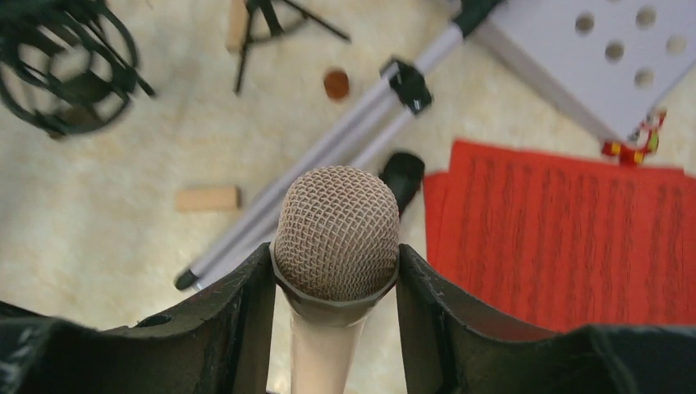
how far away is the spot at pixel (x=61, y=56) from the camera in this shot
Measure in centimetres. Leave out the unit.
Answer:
25.6
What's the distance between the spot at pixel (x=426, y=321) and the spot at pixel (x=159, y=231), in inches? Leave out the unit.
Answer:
16.5
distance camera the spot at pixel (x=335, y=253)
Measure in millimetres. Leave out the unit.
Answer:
120
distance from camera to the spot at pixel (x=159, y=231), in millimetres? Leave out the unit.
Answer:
425
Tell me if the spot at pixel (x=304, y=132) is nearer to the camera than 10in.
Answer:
no
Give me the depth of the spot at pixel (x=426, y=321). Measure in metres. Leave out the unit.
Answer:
0.086
